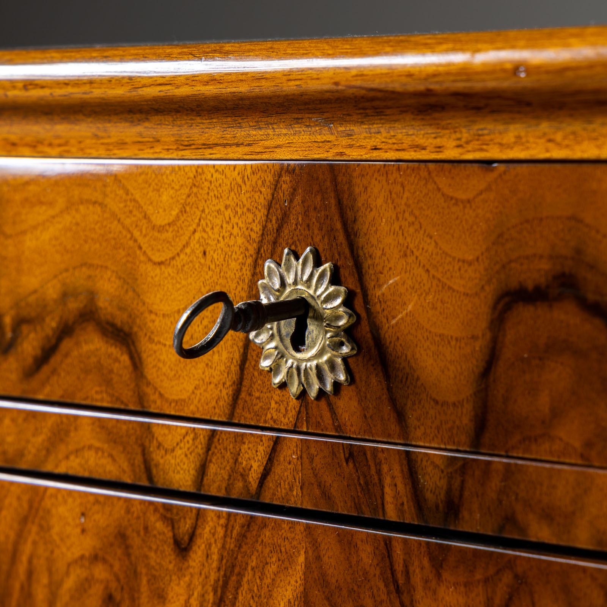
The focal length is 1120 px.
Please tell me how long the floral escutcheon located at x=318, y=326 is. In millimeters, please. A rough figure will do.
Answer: Roughly 49mm at its longest.
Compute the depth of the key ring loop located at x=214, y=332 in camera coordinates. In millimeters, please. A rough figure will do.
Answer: The camera is 341mm from the key ring loop located at x=214, y=332.
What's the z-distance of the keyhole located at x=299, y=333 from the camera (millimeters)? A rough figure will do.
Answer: Approximately 373mm.
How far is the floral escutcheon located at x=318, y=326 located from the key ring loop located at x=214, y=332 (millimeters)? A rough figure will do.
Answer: Somewhere around 41mm.
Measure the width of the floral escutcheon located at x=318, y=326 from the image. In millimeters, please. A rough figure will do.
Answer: I'd say 34mm.
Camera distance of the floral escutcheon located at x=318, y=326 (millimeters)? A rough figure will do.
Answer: 367mm or so.
